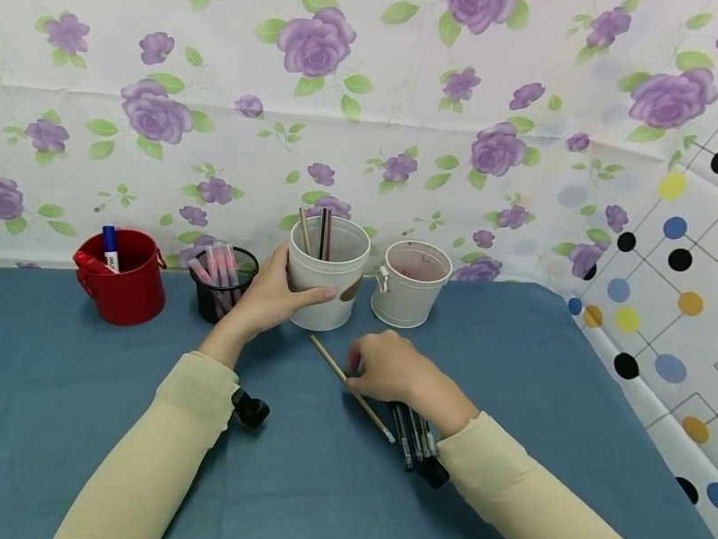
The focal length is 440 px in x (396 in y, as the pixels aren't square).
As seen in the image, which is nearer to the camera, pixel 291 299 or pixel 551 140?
pixel 291 299

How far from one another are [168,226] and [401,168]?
350 millimetres

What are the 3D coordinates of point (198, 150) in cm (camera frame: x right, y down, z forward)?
(-21.1, -17.3, 55.3)

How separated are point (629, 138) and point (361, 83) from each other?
377 mm

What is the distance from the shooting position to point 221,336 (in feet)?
1.54

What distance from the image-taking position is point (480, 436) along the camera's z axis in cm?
40.8

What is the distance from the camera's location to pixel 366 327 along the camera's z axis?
0.67 metres

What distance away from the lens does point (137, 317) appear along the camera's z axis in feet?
1.91

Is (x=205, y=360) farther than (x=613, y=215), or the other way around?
(x=613, y=215)

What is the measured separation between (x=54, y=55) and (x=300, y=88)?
27.3cm

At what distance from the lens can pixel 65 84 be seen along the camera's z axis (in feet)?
1.51

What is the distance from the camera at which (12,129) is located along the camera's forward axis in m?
0.48

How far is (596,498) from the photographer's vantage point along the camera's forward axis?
20.73 inches

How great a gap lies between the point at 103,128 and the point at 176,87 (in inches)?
4.32

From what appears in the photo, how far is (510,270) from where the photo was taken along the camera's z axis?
2.604 feet

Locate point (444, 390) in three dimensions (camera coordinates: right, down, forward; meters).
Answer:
(0.080, 0.129, 0.436)

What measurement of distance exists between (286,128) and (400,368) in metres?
0.35

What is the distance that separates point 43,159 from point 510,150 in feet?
2.04

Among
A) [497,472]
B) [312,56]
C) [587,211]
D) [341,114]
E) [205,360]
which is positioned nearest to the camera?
[497,472]

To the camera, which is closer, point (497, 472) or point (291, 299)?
point (497, 472)

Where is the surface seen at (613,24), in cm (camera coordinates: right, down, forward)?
(29.6, -32.0, 53.8)

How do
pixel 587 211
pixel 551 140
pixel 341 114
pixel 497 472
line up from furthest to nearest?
pixel 587 211
pixel 551 140
pixel 341 114
pixel 497 472

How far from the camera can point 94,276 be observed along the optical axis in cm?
50.2
